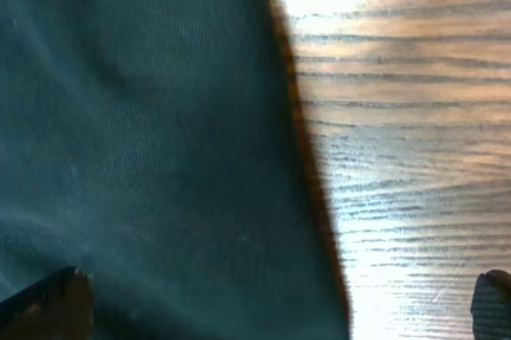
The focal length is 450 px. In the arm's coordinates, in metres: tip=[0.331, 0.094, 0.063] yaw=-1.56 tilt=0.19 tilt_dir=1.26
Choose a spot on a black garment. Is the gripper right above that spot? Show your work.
Black garment: pixel (67, 131)
Spot straight below the gripper: (318, 155)
Gap right in the picture ≈ -0.080 m
Gap up in the picture ≈ 0.012 m
Picture right, in the arm's axes = (cos(yaw), sin(yaw)) = (cos(-1.56), sin(-1.56)) = (0.011, -1.000)
Picture up, in the arm's axes = (-sin(yaw), cos(yaw)) = (1.000, 0.011)
Move = gap right · picture right + gap up · picture up = -0.080 · (0.011, -1.000) + 0.012 · (1.000, 0.011) = (0.011, 0.080) m
Goal = tip + move = (0.331, 0.094) + (0.011, 0.080) = (0.342, 0.174) m
Distance to move = √(0.011² + 0.080²) = 0.081 m
Lined up (within 0.02 m)? 0.081 ≥ 0.02, so no
